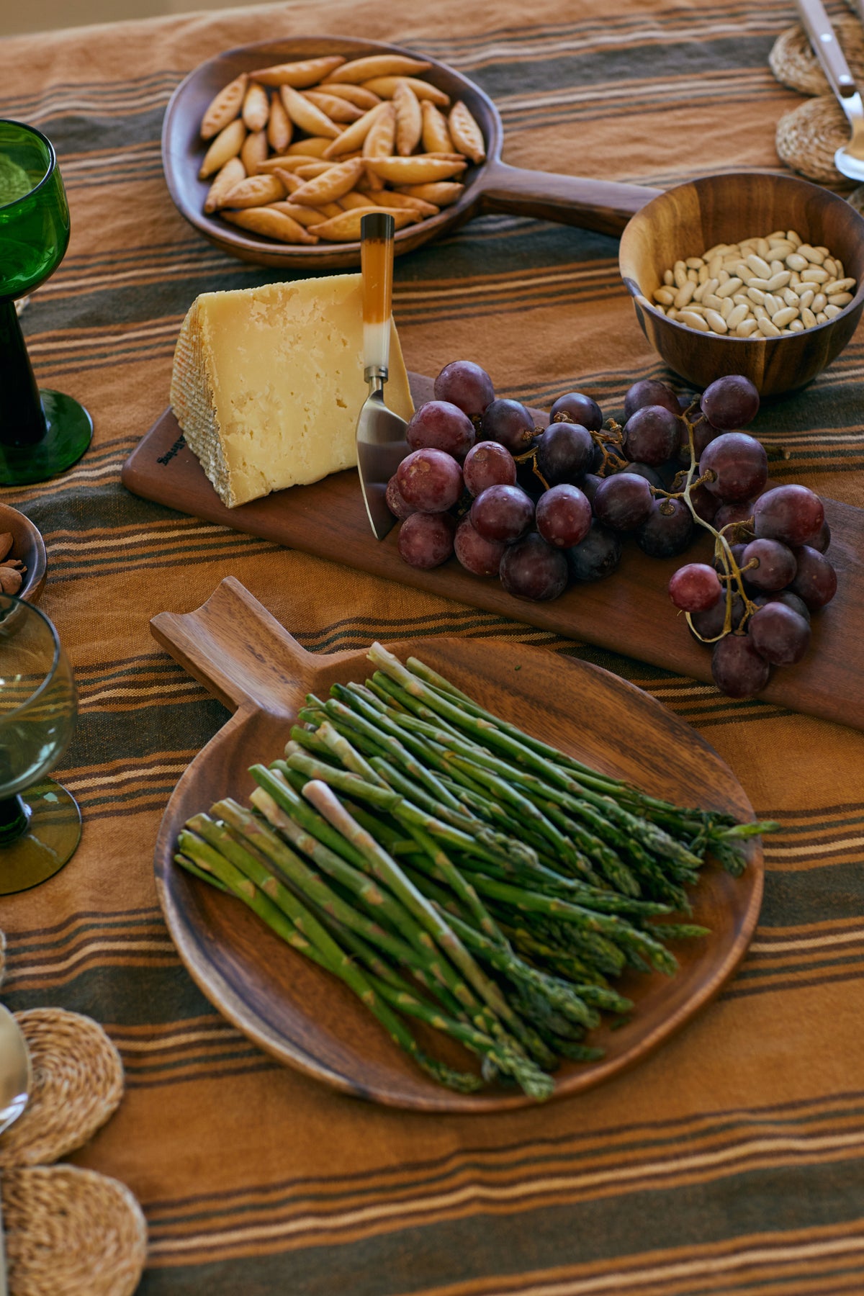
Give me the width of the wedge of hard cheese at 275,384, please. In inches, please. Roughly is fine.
4 inches
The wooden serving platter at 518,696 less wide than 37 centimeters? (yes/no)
yes
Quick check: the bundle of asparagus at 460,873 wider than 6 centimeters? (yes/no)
yes
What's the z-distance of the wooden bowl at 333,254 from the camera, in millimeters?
989 millimeters
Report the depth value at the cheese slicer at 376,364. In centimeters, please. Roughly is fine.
91 centimeters
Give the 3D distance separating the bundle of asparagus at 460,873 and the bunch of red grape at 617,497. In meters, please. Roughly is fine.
0.21 meters
